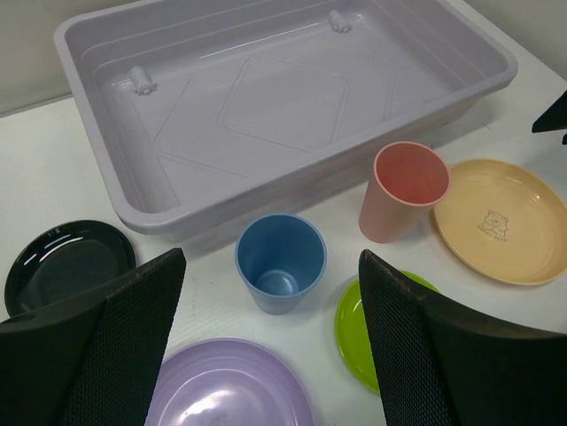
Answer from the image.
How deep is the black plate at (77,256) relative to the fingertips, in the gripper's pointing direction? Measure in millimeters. 156
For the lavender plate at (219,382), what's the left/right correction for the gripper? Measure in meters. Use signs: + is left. 0.065
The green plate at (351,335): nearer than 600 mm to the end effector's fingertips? yes
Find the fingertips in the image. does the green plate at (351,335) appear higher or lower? lower
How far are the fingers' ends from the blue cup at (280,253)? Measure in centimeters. 27.0
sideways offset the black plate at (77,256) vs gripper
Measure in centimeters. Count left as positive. 25.8
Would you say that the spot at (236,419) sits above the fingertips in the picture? no
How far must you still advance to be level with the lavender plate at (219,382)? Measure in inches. 0.8
